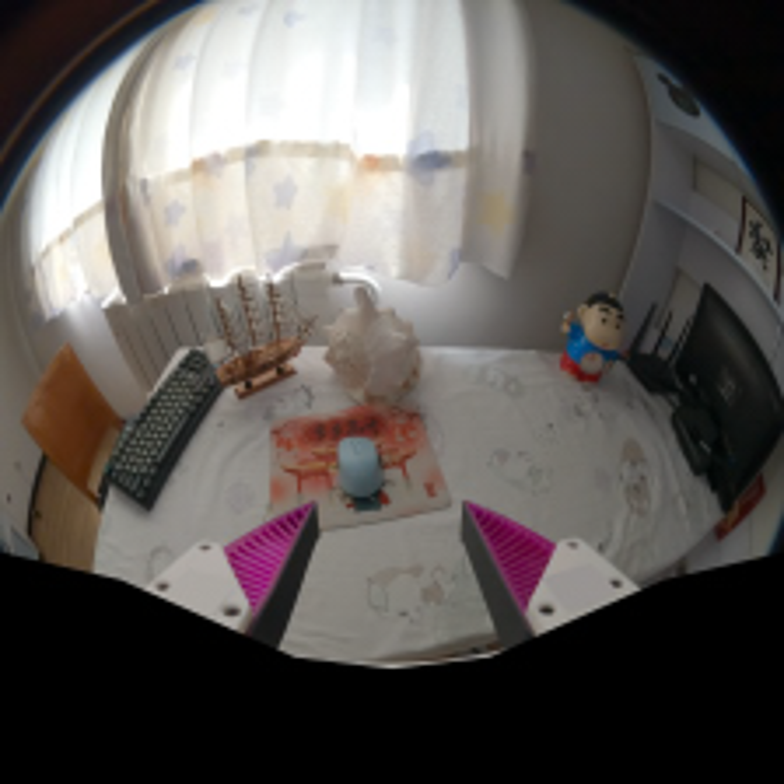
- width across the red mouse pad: 10.0 in
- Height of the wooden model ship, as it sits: 7.1 in
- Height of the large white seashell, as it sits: 5.6 in
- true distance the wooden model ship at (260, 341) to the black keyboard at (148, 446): 11.1 in
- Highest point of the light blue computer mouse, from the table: 1.9 in
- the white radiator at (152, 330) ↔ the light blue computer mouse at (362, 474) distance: 33.7 in
